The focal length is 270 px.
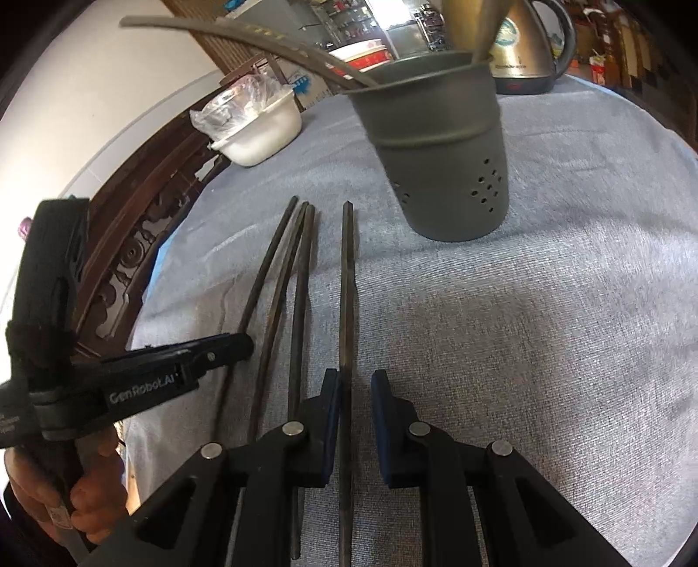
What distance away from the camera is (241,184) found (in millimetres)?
379

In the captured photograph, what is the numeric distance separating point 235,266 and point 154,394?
7.49 inches

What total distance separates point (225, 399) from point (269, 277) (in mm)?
99

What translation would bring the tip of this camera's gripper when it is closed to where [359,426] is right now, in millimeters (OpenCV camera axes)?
(2, 20, -10)

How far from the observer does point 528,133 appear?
6.68 inches

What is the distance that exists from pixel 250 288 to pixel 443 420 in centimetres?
17.5

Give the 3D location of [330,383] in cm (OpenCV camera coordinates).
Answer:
(-0.9, 3.1, 10.8)

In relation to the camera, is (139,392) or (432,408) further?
(432,408)

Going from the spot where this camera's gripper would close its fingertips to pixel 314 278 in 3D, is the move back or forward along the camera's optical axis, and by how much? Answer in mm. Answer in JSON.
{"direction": "forward", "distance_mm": 53}

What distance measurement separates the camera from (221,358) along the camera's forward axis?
14.5 centimetres

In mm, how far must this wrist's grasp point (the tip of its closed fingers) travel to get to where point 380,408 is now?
39

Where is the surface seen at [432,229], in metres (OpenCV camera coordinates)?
(0.045, -0.045, 0.146)

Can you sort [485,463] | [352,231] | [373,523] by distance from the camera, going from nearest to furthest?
[485,463], [373,523], [352,231]

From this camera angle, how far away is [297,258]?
19.5cm

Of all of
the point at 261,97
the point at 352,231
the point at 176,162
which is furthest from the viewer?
the point at 176,162

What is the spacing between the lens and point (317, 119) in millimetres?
411

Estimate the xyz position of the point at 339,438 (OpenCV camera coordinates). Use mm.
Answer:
(-7, 63, 118)

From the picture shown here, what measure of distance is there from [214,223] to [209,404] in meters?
0.277

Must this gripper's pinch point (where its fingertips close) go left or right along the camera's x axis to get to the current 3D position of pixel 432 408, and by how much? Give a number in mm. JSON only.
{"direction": "right", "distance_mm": 34}

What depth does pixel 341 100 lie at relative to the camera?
17.37 inches

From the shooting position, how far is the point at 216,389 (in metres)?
0.171

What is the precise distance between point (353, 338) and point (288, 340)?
0.046m

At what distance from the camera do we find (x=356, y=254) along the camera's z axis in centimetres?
17.7

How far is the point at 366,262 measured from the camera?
6.66 inches

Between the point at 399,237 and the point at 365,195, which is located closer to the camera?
the point at 399,237

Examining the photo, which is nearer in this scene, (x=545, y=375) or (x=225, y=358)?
(x=545, y=375)

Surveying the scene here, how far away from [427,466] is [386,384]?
48mm
